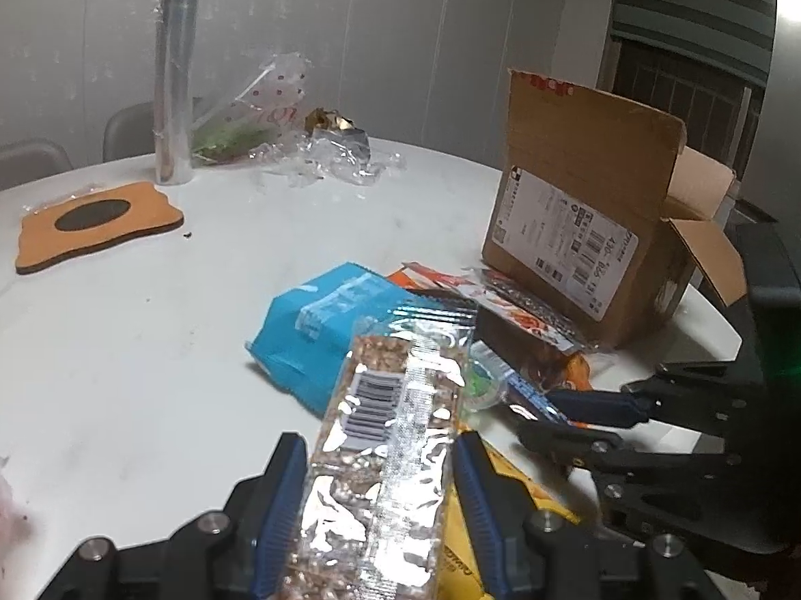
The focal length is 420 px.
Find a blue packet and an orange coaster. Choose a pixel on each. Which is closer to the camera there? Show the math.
Blue packet: pixel (303, 341), depth: about 21.1 cm
Orange coaster: pixel (98, 221), depth: about 35.7 cm
Compare the depths: 21.1 < 35.7
Closer: blue packet
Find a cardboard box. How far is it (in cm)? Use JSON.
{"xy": [606, 205], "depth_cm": 25.2}
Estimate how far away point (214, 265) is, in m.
0.32
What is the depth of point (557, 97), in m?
0.25
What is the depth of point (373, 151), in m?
0.72
